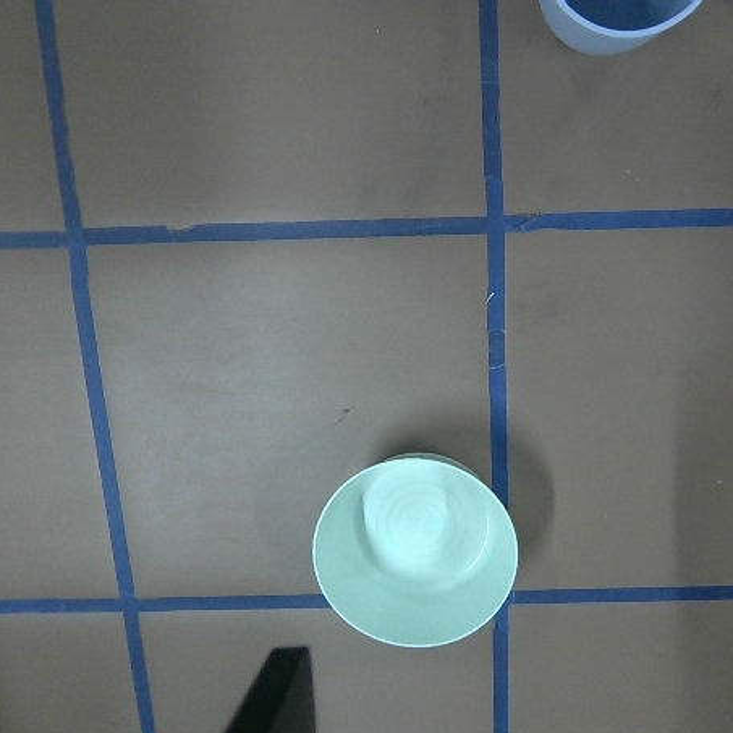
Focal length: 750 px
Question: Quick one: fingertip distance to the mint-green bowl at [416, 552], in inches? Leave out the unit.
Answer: 12.9

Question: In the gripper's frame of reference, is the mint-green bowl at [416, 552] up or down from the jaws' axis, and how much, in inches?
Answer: down 3.2

